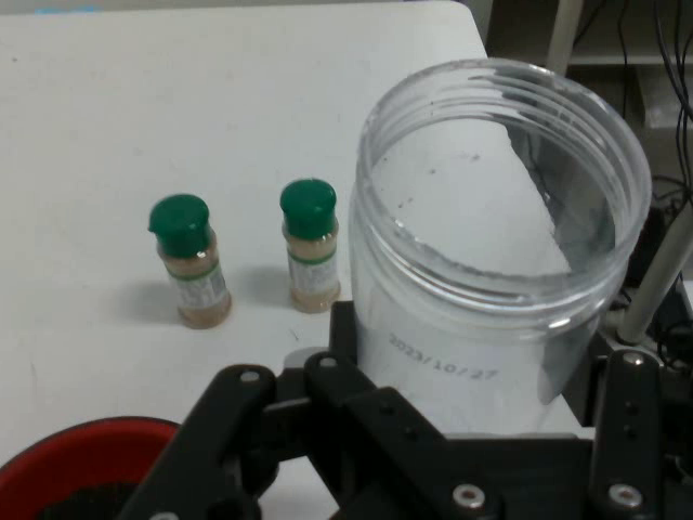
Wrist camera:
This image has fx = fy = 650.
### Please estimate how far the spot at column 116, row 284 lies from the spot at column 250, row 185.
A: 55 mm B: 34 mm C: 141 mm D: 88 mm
C

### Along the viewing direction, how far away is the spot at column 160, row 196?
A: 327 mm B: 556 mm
B

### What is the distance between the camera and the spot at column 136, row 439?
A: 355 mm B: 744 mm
A

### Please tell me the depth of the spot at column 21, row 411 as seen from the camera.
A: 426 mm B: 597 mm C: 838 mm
A

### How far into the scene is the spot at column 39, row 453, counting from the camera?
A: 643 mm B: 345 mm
B

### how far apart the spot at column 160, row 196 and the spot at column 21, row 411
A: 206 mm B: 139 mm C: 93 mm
A

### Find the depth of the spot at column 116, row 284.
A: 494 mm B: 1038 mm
A

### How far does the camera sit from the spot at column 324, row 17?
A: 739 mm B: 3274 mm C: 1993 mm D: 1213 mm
A

